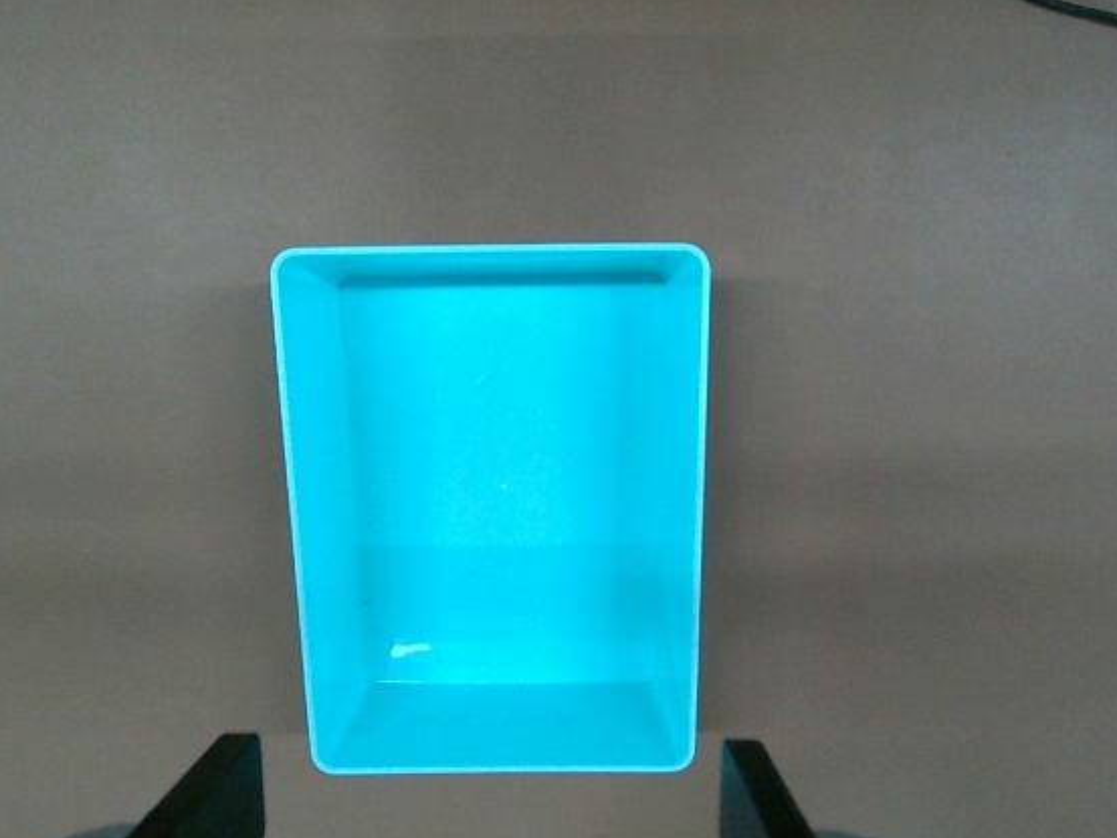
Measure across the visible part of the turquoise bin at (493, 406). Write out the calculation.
Actual span ≈ 23.7 cm
Opposite edges: (291, 509), (701, 506)
Span in the image = √((701 − 291)² + (509 − 506)²) = 410 px
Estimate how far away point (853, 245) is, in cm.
51.0
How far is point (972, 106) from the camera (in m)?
0.493
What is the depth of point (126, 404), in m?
0.533
